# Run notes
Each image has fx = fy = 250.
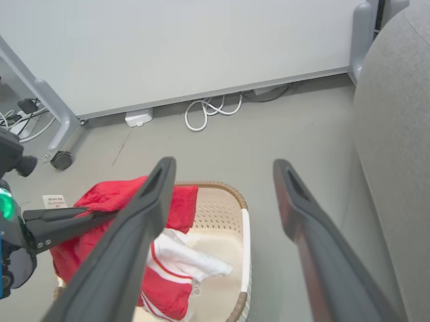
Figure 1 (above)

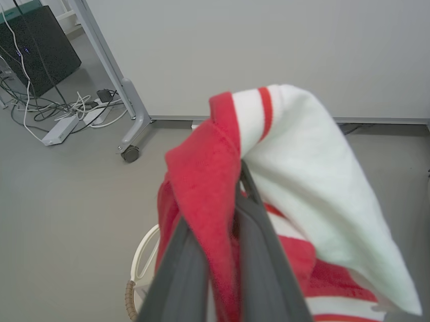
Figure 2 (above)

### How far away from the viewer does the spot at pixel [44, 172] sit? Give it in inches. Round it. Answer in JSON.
{"answer_in": 40}

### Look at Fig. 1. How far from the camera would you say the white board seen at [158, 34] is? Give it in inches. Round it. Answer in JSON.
{"answer_in": 25}

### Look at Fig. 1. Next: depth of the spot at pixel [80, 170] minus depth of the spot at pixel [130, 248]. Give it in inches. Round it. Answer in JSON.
{"answer_in": 29}

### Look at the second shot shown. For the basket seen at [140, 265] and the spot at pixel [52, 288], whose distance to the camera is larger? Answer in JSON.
{"answer": "spot at pixel [52, 288]"}

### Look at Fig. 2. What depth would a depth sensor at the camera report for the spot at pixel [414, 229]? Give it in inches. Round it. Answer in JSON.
{"answer_in": 20}

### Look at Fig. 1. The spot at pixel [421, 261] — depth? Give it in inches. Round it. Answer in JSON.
{"answer_in": 9}

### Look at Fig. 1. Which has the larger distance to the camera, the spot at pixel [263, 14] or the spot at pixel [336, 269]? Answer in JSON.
{"answer": "spot at pixel [263, 14]"}

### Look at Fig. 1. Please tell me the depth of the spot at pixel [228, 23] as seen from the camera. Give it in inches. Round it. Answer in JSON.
{"answer_in": 24}

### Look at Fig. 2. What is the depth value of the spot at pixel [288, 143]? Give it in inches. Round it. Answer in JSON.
{"answer_in": 3}

